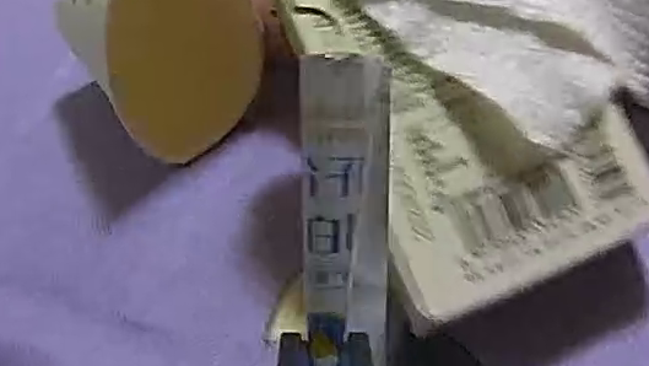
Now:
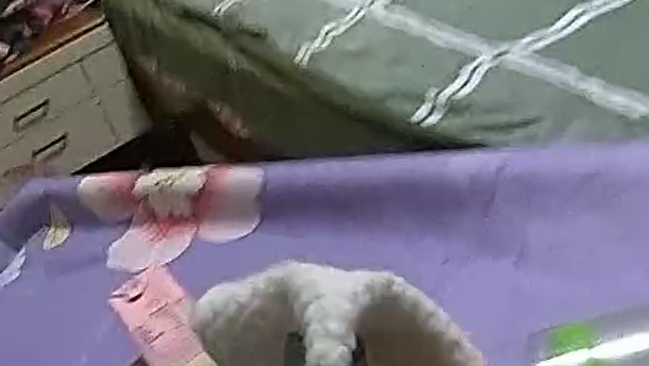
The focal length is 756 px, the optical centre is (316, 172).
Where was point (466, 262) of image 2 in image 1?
out of view
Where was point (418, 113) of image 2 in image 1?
out of view
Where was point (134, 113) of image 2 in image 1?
out of view
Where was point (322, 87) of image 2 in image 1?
out of view
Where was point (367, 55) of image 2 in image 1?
out of view
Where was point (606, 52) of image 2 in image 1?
out of view
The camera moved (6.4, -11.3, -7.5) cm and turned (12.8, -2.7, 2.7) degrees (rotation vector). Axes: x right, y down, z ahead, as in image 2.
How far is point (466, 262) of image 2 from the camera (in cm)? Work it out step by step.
Same point in image 1: out of view, so can't triangulate
Depth ~ 42.8 cm
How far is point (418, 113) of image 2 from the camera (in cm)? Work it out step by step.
Same point in image 1: out of view, so can't triangulate
Depth ~ 94.5 cm
